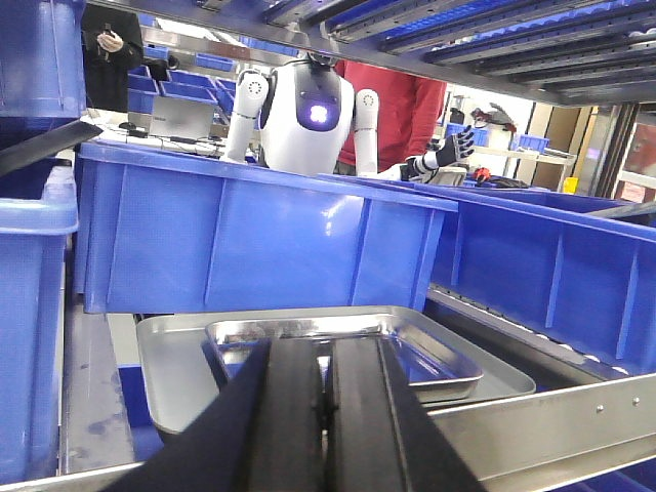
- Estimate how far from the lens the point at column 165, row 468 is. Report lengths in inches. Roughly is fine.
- roughly 3 inches
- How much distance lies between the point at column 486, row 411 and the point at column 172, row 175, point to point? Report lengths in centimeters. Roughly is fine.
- roughly 37 centimeters
